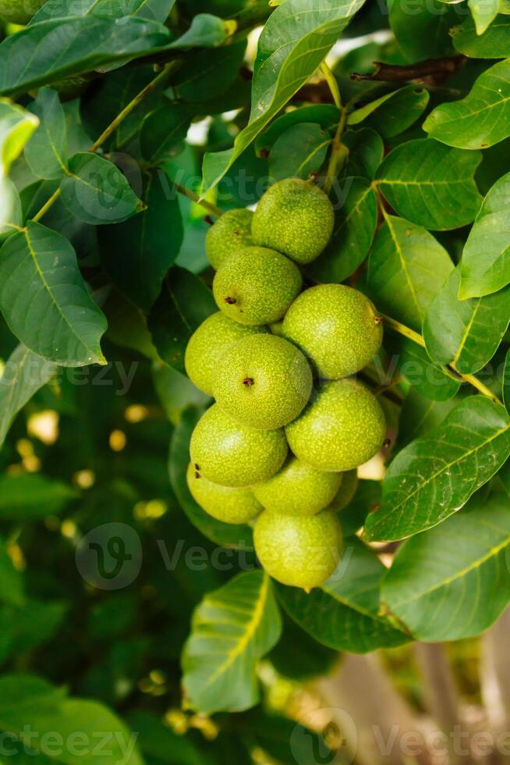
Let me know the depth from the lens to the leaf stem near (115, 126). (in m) around 0.537 m
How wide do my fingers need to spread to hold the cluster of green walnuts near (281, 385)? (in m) around 0.076 m
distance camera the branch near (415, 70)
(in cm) around 56.8 cm
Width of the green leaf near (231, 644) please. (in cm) around 4.5 cm
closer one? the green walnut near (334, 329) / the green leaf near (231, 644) the green walnut
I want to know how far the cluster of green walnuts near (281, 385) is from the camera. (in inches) around 19.4 in
